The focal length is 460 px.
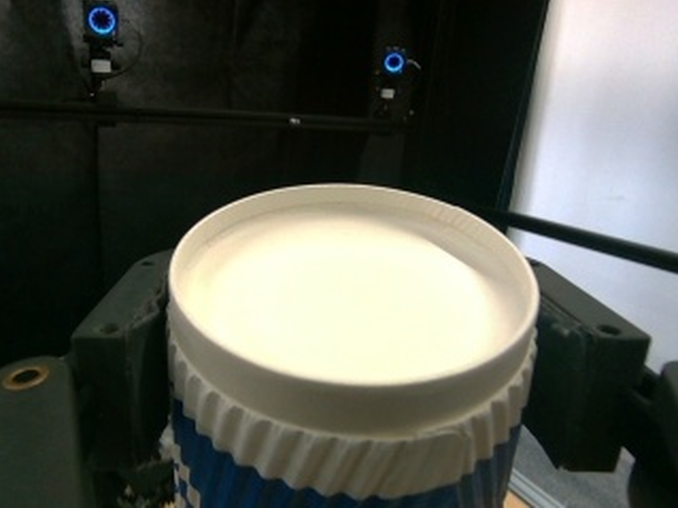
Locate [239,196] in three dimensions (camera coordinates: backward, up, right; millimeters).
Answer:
(-1371, 173, -302)

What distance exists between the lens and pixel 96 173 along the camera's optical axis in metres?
1.141

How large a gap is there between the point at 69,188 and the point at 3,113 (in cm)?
23.7

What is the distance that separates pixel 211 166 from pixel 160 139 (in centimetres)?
16.0

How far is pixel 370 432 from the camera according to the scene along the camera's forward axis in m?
0.059

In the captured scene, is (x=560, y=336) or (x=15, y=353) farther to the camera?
(x=15, y=353)

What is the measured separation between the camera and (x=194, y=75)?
118.3 cm

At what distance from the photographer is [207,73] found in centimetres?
120.0

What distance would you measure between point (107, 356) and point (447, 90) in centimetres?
164.9

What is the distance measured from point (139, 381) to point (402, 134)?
1.637m

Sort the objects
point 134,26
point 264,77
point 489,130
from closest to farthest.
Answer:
point 134,26
point 264,77
point 489,130

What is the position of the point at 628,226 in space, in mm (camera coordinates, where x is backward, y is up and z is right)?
(-1629, 92, 957)

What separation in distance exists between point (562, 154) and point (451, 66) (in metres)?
0.524

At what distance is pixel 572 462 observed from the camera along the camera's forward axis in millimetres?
77

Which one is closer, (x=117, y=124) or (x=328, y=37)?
(x=117, y=124)

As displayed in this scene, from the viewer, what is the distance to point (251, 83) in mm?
1279

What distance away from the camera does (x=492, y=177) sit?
4.842ft

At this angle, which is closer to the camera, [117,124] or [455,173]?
[117,124]

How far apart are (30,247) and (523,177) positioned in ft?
5.474

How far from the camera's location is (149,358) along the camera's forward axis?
0.071m

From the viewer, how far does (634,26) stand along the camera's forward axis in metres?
1.522

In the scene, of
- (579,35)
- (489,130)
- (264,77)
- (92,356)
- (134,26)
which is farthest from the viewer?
(579,35)

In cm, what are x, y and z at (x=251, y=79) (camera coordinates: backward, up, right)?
(-127.6, 49.0, -24.5)
